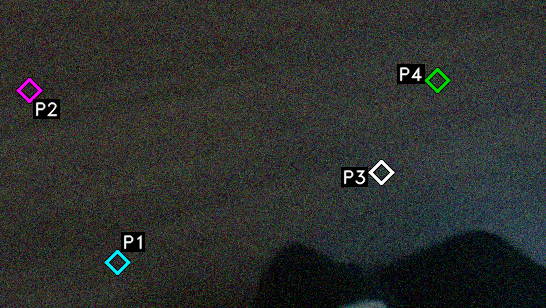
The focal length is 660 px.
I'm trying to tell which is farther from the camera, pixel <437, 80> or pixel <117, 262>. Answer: Of the pair pixel <437, 80> and pixel <117, 262>, the one farther out is pixel <437, 80>.
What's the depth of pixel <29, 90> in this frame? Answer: Seen from the camera, pixel <29, 90> lies at a depth of 6 in.
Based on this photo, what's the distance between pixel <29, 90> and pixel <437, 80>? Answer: A straight line from pixel <29, 90> to pixel <437, 80> would be 4 in long.
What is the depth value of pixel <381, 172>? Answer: Measured from the camera, pixel <381, 172> is 7 in away.
